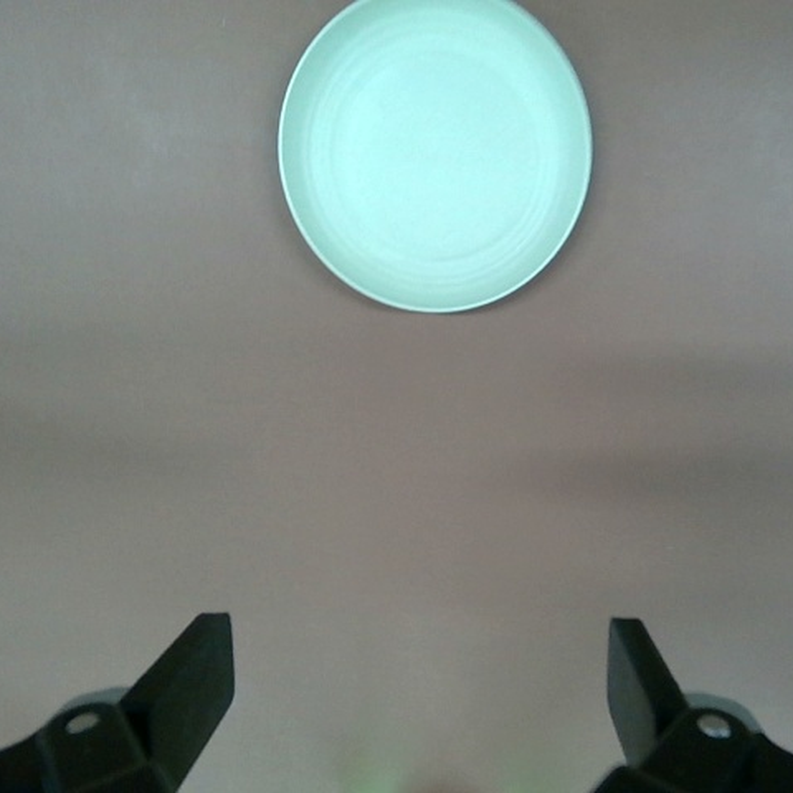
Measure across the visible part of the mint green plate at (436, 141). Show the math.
True span ≈ 22.9 cm
Opposite edges: (280, 156), (590, 156)
Span in the image = 590 - 280 = 310 px
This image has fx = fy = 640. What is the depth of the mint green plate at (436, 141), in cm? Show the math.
Distance from the camera = focal length * true span / span in the image = 640 * 22.9 / 310 = 47.3 cm
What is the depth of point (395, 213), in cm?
49.1
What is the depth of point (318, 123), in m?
0.469
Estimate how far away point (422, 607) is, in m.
0.584
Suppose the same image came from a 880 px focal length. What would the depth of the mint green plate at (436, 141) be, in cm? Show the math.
Distance from the camera = focal length * true span / span in the image = 880 * 22.9 / 310 = 65.0 cm
